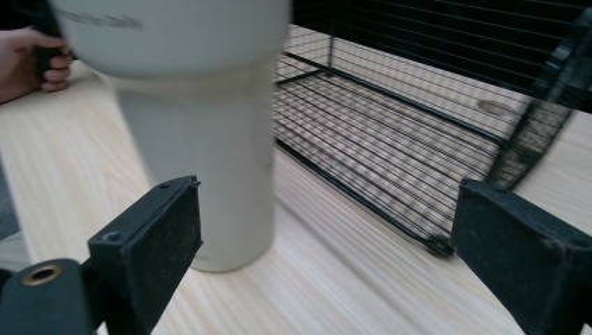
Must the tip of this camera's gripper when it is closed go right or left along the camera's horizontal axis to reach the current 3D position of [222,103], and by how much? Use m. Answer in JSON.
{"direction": "left", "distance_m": 0.041}

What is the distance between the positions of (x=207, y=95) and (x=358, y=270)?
15.4 cm

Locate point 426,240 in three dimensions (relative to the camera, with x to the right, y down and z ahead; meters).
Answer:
(0.096, 0.054, 0.221)

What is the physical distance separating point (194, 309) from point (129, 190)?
0.135m

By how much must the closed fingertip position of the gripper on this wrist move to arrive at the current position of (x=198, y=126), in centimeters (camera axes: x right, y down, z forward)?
(-5.2, -2.5, 2.5)

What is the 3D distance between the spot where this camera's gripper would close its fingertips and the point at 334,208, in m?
0.151

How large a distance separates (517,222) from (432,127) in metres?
0.329

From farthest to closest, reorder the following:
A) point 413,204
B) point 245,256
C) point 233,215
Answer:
point 413,204
point 245,256
point 233,215

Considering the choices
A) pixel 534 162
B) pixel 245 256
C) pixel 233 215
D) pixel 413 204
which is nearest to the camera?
pixel 233 215

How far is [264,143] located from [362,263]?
0.377 ft

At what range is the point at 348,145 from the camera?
0.332 metres

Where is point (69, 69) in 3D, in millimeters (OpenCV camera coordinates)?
(-317, -138, 422)

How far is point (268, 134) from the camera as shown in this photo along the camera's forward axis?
0.169m

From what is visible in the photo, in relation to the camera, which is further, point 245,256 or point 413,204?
point 413,204

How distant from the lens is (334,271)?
0.688 ft

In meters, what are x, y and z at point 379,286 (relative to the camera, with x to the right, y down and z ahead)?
(0.056, 0.080, 0.202)

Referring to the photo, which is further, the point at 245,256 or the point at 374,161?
the point at 374,161

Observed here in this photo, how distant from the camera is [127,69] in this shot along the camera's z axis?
113 mm

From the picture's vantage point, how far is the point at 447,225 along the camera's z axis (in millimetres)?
245

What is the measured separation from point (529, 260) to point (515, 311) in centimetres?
1.4

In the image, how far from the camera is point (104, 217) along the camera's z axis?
0.242m

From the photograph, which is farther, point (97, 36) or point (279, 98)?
point (279, 98)

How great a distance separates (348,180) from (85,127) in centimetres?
30.4

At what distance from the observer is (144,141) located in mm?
145

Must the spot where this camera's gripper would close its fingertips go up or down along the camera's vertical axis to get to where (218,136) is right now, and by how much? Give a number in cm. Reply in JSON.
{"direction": "up", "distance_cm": 2.1}

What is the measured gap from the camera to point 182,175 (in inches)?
6.03

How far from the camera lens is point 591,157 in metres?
0.332
